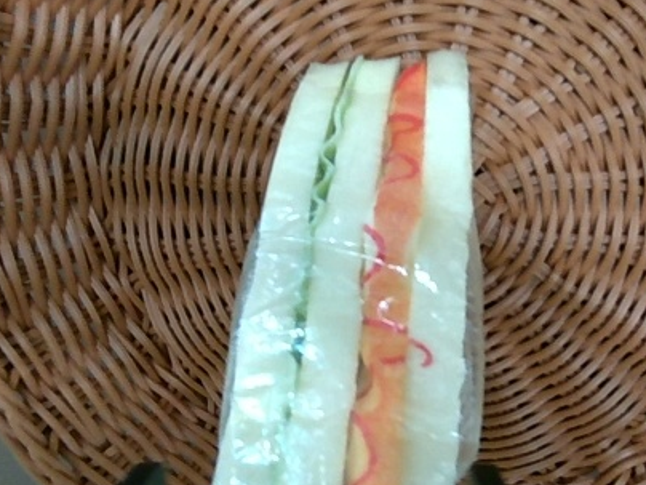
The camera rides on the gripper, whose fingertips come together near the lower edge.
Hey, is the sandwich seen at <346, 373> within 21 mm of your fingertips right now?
No
